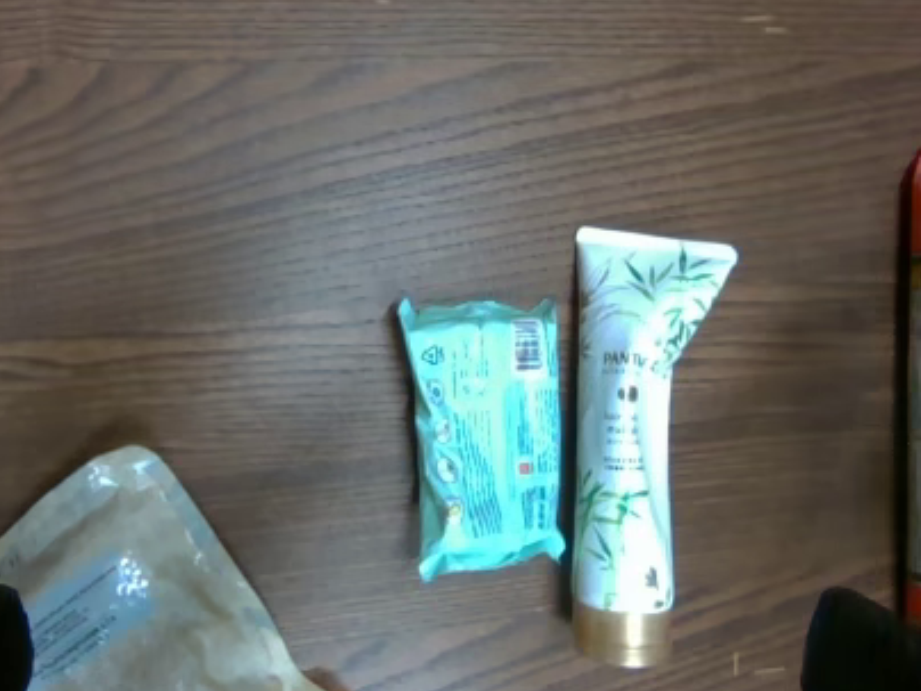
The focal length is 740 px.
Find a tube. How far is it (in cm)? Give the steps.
Pixel: (653, 277)
Edges: (602, 659), (657, 238)
Apparent span = sqrt((657 - 602)^2 + (659 - 238)^2) = 425 px
Physical span: about 20.7 cm
Distance = focal length * physical span / apparent span = 740 * 20.7 / 425 = 36.0 cm
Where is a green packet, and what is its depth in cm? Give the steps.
Pixel: (479, 343)
Edges: (475, 304), (498, 566)
Apparent span = sqrt((498 - 475)^2 + (566 - 304)^2) = 263 px
Physical span: about 12.4 cm
Distance = focal length * physical span / apparent span = 740 * 12.4 / 263 = 34.9 cm
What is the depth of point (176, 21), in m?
0.339
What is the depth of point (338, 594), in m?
0.362
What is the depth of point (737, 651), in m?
0.410
